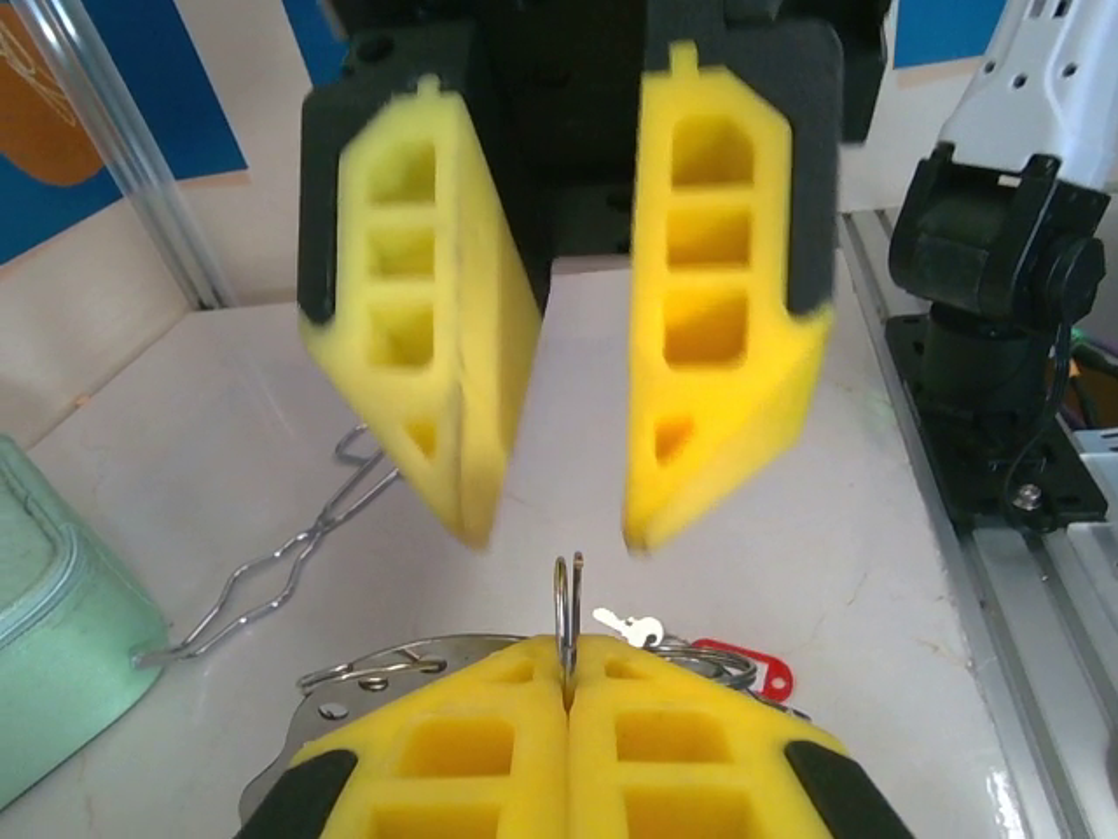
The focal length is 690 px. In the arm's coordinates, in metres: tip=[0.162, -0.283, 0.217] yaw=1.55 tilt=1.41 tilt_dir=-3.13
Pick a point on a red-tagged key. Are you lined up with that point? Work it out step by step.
Red-tagged key: at (778, 686)
Going straight down, the gripper lands: below the image
Error right in the image ≈ 0.051 m
Error up in the image ≈ 0.121 m
Image right, in the arm's axes = (cos(yaw), sin(yaw)) = (cos(1.55), sin(1.55)) = (0.021, 1.000)
Image up, in the arm's axes = (-sin(yaw), cos(yaw)) = (-1.000, 0.021)
Move = error right × image right + error up × image up = 0.051 × (0.021, 1.000) + 0.121 × (-1.000, 0.021) = (-0.120, 0.054) m
Goal = tip + move = (0.162, -0.283) + (-0.120, 0.054) = (0.042, -0.229) m
Distance to move = √((-0.120)² + 0.054²) = 0.132 m
Lined up (within 0.02 m)? 0.132 ≥ 0.02, so no
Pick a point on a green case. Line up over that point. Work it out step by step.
Green case: at (75, 612)
Going straight down, the gripper lands: below the image
Error right in the image ≈ -0.263 m
Error up in the image ≈ 0.154 m
Image right, in the arm's axes = (cos(yaw), sin(yaw)) = (cos(1.55), sin(1.55)) = (0.021, 1.000)
Image up, in the arm's axes = (-sin(yaw), cos(yaw)) = (-1.000, 0.021)
Move = error right × image right + error up × image up = -0.263 × (0.021, 1.000) + 0.154 × (-1.000, 0.021) = (-0.160, -0.260) m
Goal = tip + move = (0.162, -0.283) + (-0.160, -0.260) = (0.002, -0.543) m
Distance to move = √((-0.160)² + (-0.260)²) = 0.305 m
Already lined up (within 0.02 m)? 0.305 ≥ 0.02, so no
